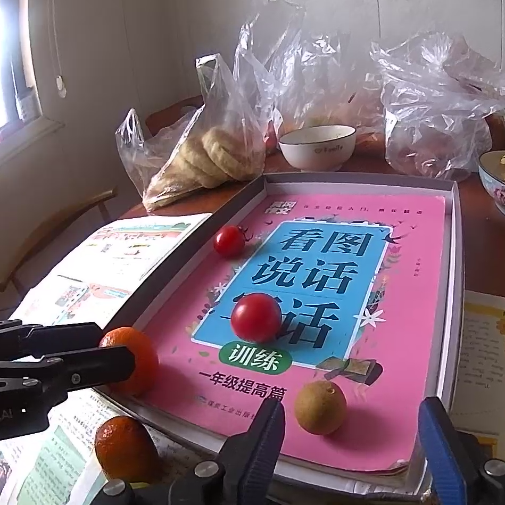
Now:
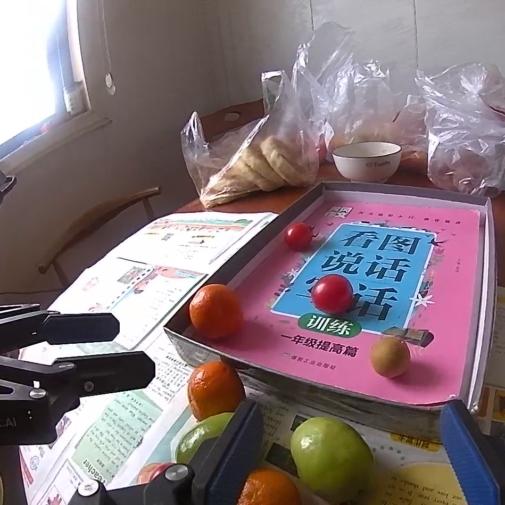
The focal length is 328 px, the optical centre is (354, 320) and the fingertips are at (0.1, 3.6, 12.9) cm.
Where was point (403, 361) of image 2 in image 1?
[337, 414]
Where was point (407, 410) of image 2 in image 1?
[345, 478]
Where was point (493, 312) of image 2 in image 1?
[460, 326]
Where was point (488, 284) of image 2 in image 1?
[454, 290]
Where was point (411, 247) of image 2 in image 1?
[361, 247]
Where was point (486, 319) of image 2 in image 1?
[451, 337]
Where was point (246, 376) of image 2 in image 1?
[155, 431]
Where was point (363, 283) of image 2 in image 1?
[298, 298]
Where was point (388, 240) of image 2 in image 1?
[334, 239]
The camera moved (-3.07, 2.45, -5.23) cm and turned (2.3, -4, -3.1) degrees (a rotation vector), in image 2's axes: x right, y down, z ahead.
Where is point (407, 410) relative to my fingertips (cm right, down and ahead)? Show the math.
Match in image 1: (345, 478)
Lens distortion: too large to triangulate
Depth ~ 16.3 cm
Right of the camera = (x - centre x) * depth / focal length = (407 - 354) * 16.3 / 328 = 2.6 cm
Down from the camera = (y - centre y) * depth / focal length = (410 - 320) * 16.3 / 328 = 4.5 cm
Offset = (right, down, depth) - fingertips = (2.6, 4.5, 16.3) - (0.1, 3.6, 12.9) = (2.5, 0.9, 3.4) cm
Between the fingers? no
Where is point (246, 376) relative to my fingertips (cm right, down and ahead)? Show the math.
Match in image 1: (155, 431)
Lens distortion: too large to triangulate
Depth ~ 21.0 cm
Right of the camera ~ -7.3 cm
Down from the camera ~ 3.8 cm
Offset = (right, down, depth) - fingertips = (-7.3, 3.8, 21.0) - (0.1, 3.6, 12.9) = (-7.4, 0.2, 8.1) cm
Between the fingers? no
